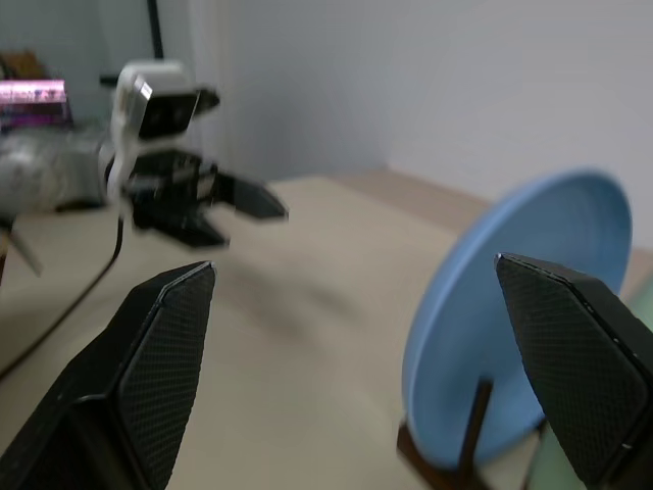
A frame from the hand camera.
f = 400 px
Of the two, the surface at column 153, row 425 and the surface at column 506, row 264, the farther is the surface at column 506, row 264.
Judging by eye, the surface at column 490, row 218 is 0.161 m from the camera.
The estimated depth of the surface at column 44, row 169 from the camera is 0.311 m.
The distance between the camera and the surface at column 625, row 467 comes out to 0.062 m.
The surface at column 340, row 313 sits 0.401 m from the camera.
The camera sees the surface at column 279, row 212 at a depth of 0.299 m.
